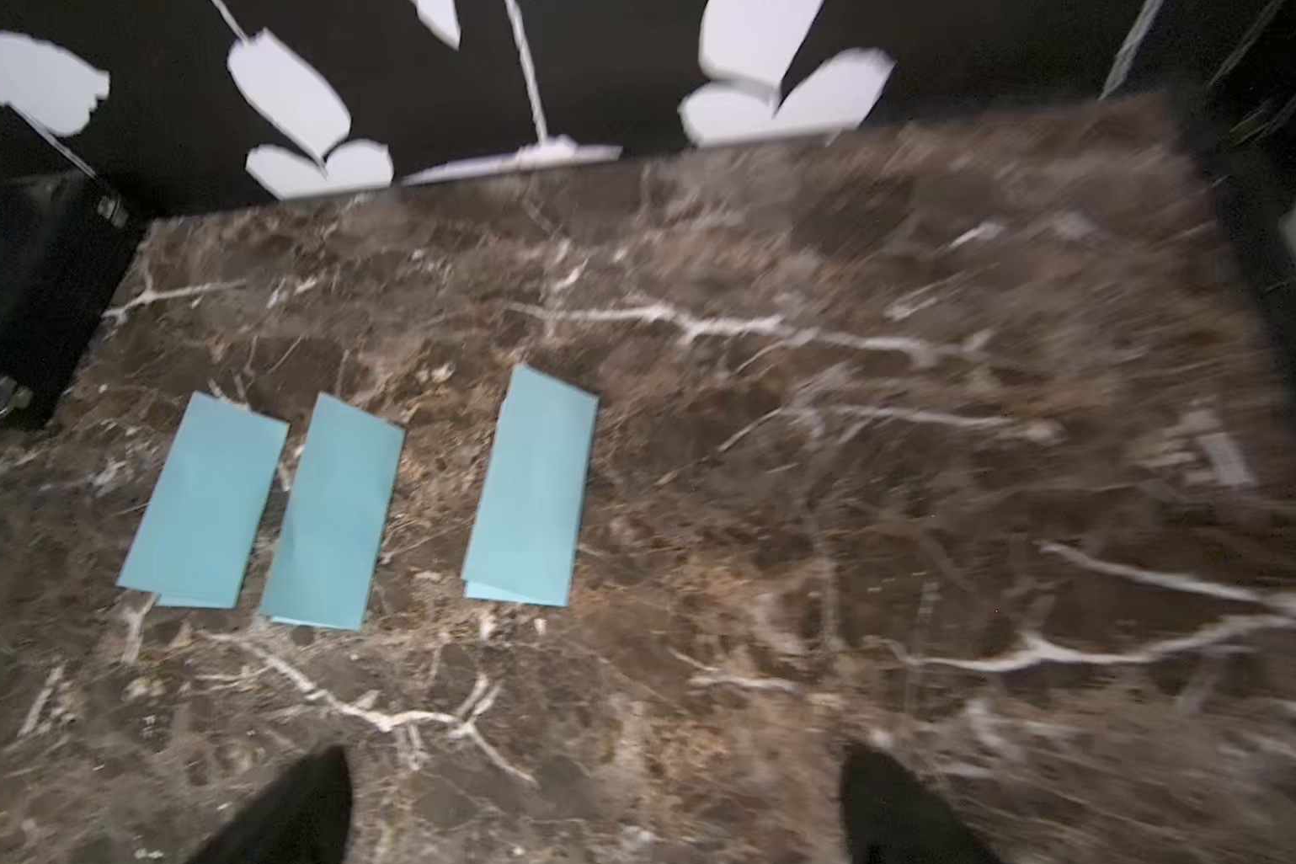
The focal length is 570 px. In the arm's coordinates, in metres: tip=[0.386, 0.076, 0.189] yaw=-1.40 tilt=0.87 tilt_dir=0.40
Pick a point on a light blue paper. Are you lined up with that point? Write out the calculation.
Light blue paper: pixel (200, 523)
Where the gripper would land if lowered vertically: (697, 719)
Error right in the image ~ -0.290 m
Error up in the image ~ 0.099 m
Image right, in the arm's axes = (cos(yaw), sin(yaw)) = (cos(-1.40), sin(-1.40)) = (0.170, -0.985)
Image up, in the arm's axes = (-sin(yaw), cos(yaw)) = (0.985, 0.170)
Move = error right * image right + error up * image up = -0.290 * (0.170, -0.985) + 0.099 * (0.985, 0.170) = (0.048, 0.302) m
Target = tip + move = (0.386, 0.076) + (0.048, 0.302) = (0.434, 0.378) m
Length of the move = sqrt(0.048**2 + 0.302**2) = 0.306 m
Lined up (within 0.02 m)? 0.306 >= 0.02, so no
